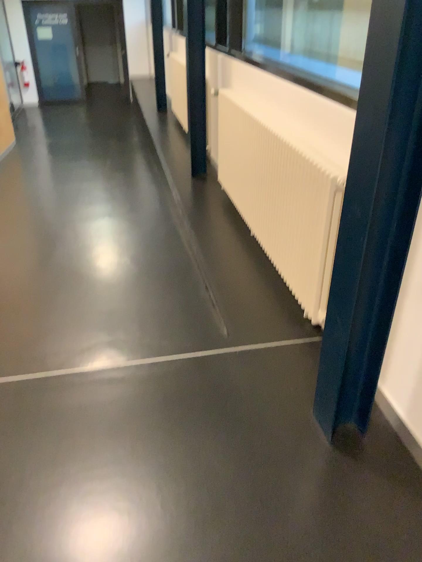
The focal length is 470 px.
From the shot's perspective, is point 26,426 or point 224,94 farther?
point 224,94

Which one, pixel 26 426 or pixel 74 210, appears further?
pixel 74 210

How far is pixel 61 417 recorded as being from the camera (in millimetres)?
1938

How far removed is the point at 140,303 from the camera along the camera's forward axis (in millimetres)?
2770

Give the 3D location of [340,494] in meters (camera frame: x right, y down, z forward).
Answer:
(0.45, 0.76, 1.61)

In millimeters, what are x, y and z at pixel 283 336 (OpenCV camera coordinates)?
(378, 314, 2406)

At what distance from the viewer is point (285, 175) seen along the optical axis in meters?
2.40

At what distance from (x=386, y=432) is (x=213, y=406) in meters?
0.70

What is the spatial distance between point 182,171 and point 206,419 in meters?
3.21

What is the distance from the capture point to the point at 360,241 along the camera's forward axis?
4.69ft

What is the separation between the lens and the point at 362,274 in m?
1.49

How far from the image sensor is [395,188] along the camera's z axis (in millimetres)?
1361

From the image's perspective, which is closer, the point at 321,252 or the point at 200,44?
the point at 321,252

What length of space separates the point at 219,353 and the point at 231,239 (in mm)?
1271

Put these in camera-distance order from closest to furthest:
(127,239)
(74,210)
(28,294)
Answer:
(28,294) → (127,239) → (74,210)

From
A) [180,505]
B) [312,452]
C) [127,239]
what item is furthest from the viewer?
[127,239]

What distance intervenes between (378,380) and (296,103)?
1471 millimetres

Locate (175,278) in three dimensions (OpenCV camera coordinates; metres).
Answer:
(-0.22, 0.03, 3.06)

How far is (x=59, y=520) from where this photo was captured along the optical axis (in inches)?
60.6

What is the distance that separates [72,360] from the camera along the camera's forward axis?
228 centimetres

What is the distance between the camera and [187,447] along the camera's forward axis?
1791 mm

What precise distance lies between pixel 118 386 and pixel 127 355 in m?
0.23

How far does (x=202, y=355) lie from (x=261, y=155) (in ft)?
4.15
